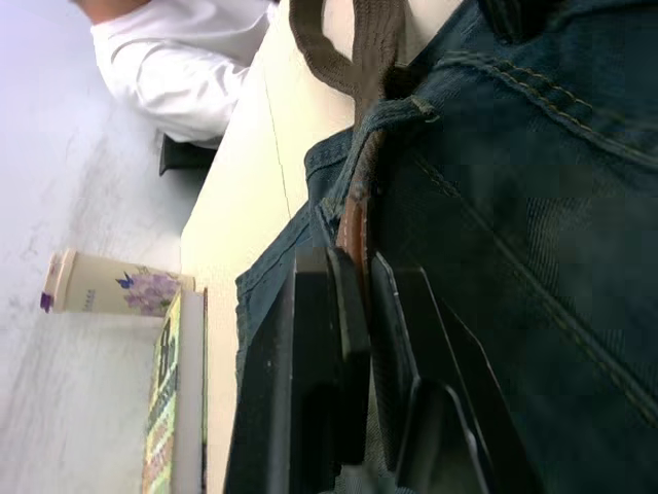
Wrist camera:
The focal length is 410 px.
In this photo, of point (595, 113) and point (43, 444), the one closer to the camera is point (595, 113).
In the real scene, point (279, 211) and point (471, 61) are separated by 0.24 m, point to point.
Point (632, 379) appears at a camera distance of 0.09 m.
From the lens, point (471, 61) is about 0.15 m away.
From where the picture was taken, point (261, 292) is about 0.33 m away.
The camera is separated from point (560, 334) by 0.11 m.
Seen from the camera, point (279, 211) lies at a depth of 0.36 m.
